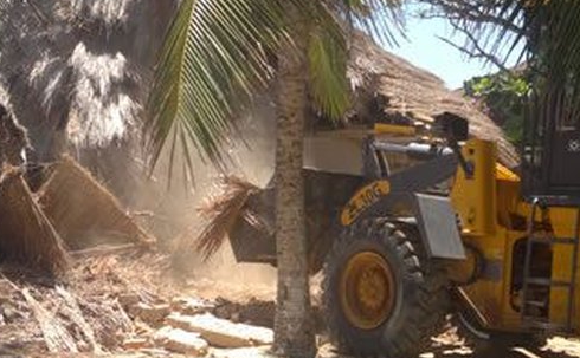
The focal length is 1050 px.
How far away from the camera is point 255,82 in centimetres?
775

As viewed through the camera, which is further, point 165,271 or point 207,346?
point 165,271

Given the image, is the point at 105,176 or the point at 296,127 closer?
the point at 296,127

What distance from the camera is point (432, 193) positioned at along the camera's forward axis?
10.2 m

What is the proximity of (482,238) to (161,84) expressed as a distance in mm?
3585

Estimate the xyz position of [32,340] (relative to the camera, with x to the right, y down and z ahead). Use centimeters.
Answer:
(-245, 154, 1002)

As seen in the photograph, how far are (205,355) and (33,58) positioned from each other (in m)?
6.16

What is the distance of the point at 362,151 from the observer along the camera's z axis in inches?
472

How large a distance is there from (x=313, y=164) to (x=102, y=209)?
9.30ft

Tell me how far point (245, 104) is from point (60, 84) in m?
6.75

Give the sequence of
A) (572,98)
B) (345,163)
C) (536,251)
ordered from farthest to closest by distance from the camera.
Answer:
(345,163)
(536,251)
(572,98)

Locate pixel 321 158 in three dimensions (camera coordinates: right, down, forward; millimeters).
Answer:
(386, -247, 12879)

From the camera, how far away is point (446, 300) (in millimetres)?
9658

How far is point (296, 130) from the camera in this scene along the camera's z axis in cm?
942

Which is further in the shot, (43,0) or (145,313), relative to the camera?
(43,0)

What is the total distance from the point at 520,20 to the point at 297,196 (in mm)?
2658

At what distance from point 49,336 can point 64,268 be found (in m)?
2.27

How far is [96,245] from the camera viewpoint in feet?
43.9

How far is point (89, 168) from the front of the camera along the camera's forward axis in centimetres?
1365

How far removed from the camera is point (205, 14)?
24.4ft

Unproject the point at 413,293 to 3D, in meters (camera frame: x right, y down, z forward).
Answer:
(1.13, 1.05, 9.54)

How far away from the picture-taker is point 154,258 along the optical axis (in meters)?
13.4

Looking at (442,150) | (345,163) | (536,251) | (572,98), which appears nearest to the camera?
(572,98)
